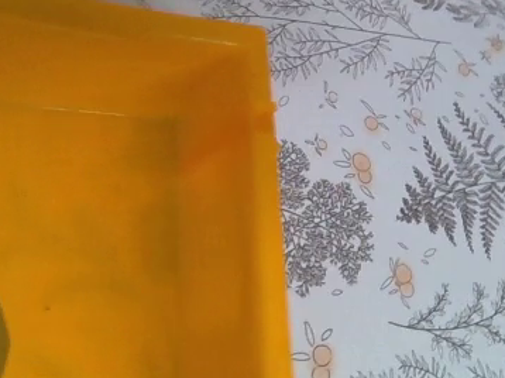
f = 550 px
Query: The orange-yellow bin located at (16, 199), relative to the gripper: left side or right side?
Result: left
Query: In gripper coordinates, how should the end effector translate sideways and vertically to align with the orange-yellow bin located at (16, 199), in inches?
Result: 3.7 left, 1.9 down
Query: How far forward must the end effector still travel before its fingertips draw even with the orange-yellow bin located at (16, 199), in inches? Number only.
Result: 4.1
